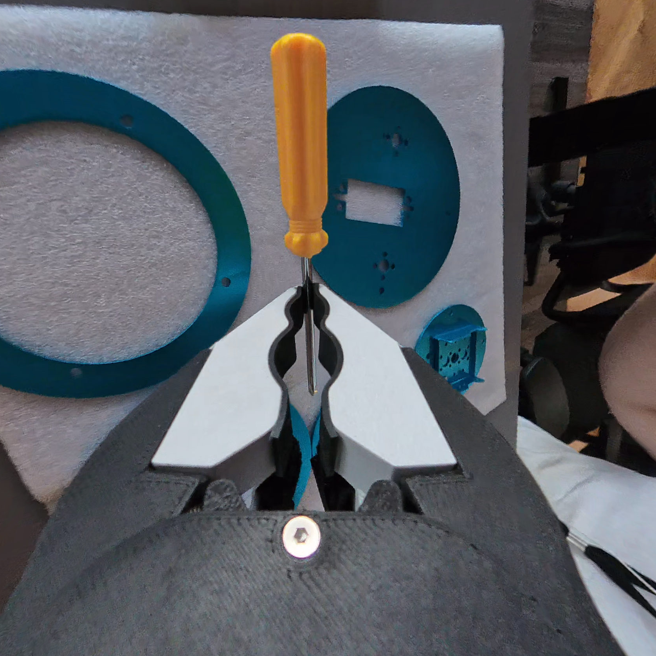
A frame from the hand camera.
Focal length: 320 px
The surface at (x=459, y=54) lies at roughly 18.8 cm from the camera.
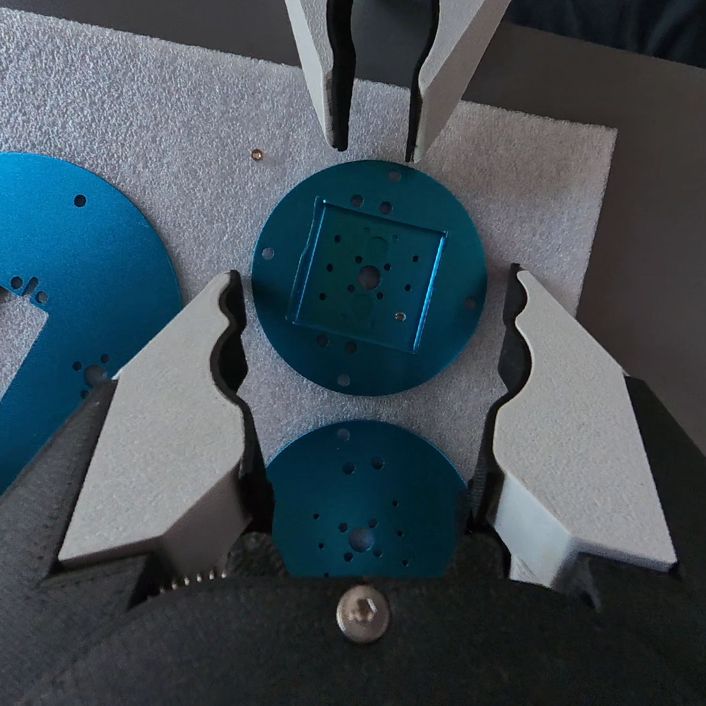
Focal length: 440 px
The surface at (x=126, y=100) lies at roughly 15.1 cm from the camera.
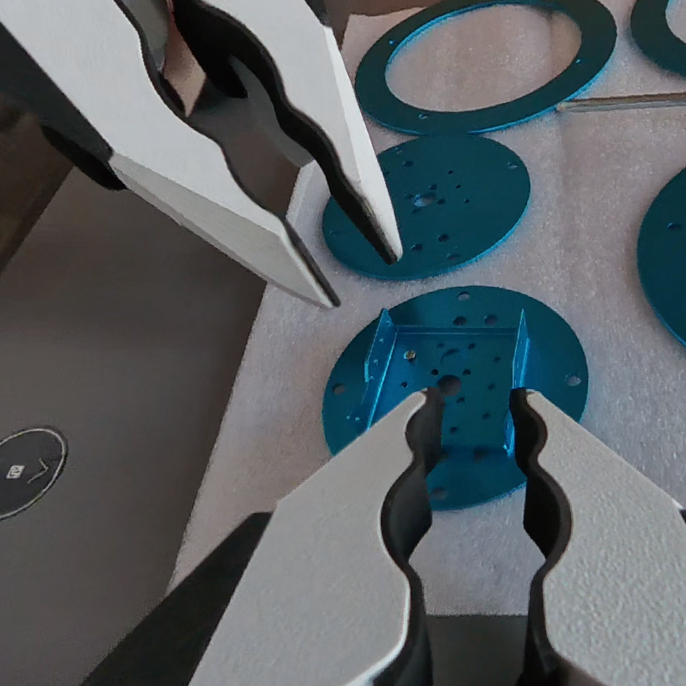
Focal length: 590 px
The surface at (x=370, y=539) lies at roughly 8.6 cm from the camera.
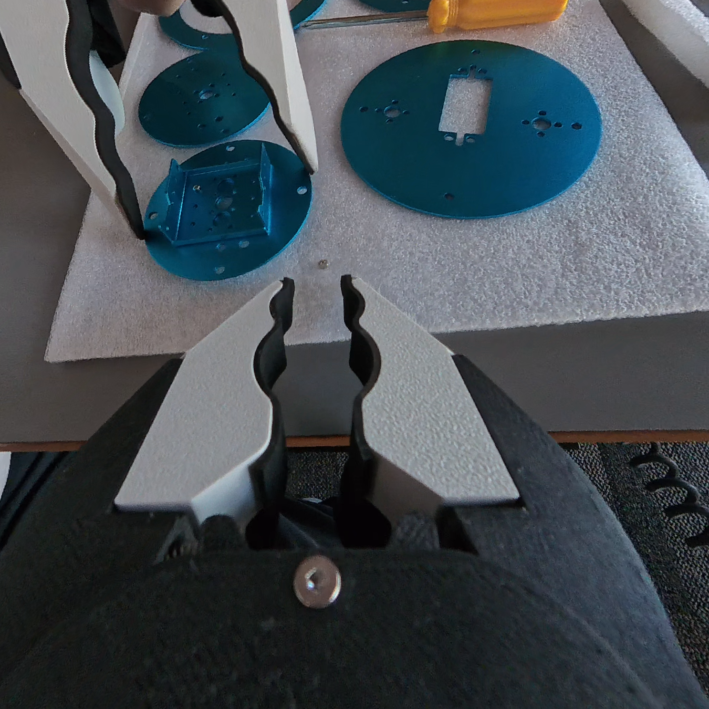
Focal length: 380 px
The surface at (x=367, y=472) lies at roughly 7.5 cm from the camera.
